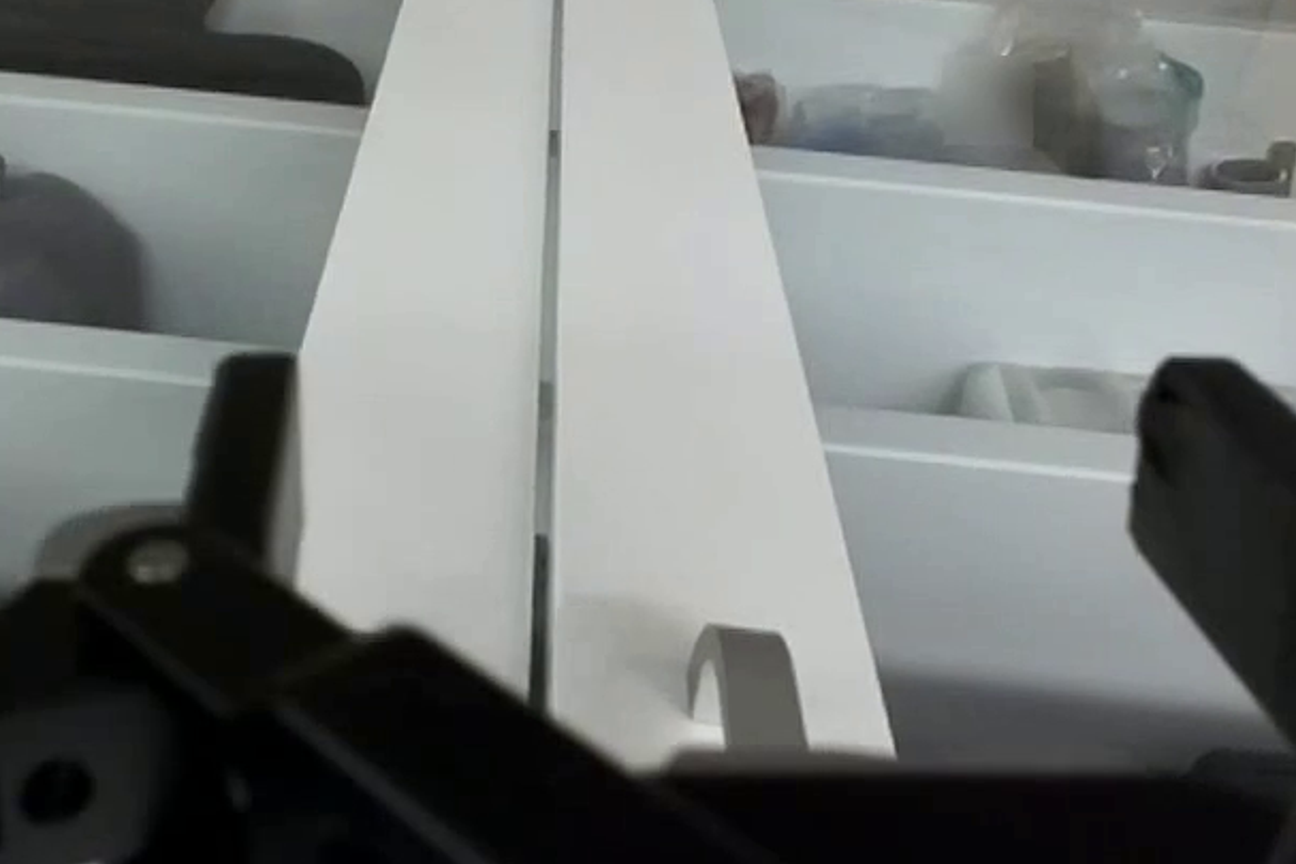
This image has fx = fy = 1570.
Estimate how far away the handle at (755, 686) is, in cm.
29.3
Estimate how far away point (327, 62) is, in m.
0.92
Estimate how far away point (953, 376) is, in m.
0.71
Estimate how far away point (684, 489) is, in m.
0.37
